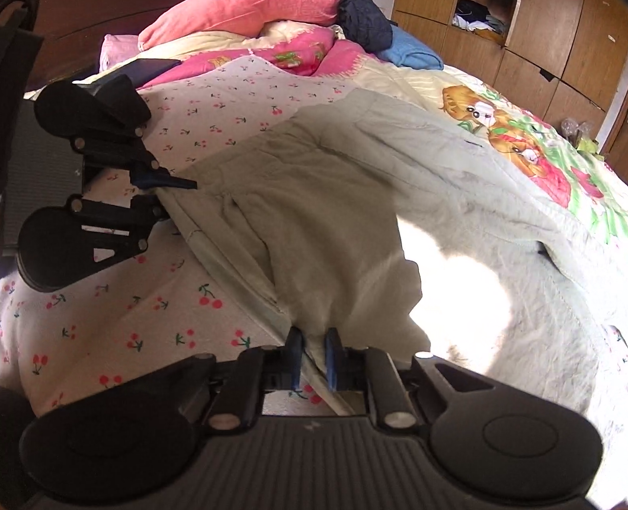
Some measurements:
<question>The point at <333, 369> or the point at <425, 286>: which one is farther away from the camera?
(A) the point at <425, 286> (B) the point at <333, 369></question>
<answer>(A) the point at <425, 286></answer>
<question>Could you estimate how far the point at <559, 188> is from the camera?
(A) 52.2 centimetres (B) 76.5 centimetres (C) 35.6 centimetres</question>
<answer>(C) 35.6 centimetres</answer>
<question>What's the range from the camera to the point at <360, 66>?
(A) 196.9 centimetres (B) 388.6 centimetres (C) 99.8 centimetres (D) 50.5 centimetres</question>
<answer>(D) 50.5 centimetres</answer>
